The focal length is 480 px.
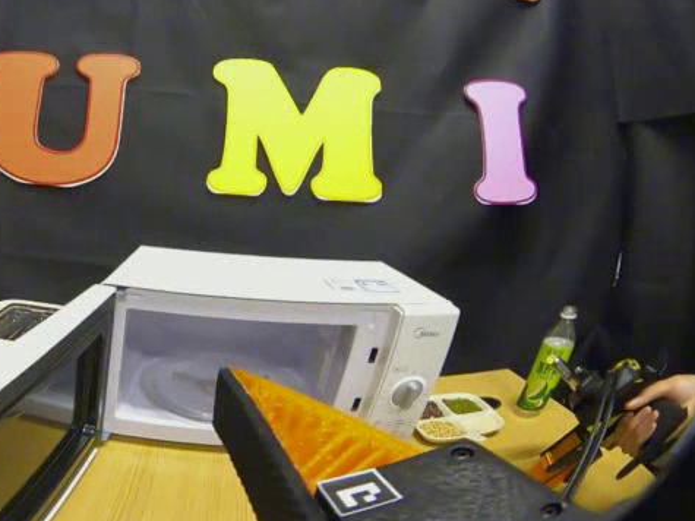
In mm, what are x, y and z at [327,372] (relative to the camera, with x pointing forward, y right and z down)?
(608, -16, 164)

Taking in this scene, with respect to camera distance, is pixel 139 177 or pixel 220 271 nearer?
pixel 220 271

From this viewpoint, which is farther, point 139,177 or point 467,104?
point 467,104

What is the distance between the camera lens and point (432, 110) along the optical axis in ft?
3.162

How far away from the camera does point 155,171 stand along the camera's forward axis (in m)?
0.804

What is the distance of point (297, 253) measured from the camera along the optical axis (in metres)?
0.914

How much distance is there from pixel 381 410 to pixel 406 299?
15.2 cm

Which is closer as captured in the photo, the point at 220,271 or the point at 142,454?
the point at 142,454

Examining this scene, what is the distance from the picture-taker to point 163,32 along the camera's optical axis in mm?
767

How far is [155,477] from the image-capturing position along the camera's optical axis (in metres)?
0.460

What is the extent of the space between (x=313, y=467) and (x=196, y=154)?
0.824 m

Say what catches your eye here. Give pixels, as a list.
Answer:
- bottle [542, 365]
- microwave [281, 331]

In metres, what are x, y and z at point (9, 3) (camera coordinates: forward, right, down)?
(0.630, -0.642, -0.606)

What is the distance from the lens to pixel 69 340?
13.07 inches

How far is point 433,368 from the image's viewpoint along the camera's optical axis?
1.836 ft

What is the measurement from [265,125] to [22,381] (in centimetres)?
74.0

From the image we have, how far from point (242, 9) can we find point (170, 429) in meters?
0.868

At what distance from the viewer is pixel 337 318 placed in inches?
21.17
